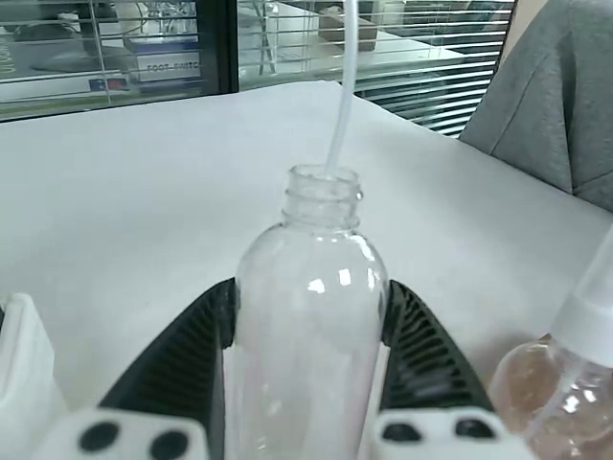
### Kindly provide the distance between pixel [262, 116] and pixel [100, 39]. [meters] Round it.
0.36

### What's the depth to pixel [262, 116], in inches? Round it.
23

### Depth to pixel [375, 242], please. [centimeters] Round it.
36

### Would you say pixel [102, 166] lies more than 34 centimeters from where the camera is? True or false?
true

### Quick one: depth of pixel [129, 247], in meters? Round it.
0.34

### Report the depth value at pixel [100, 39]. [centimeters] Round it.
72

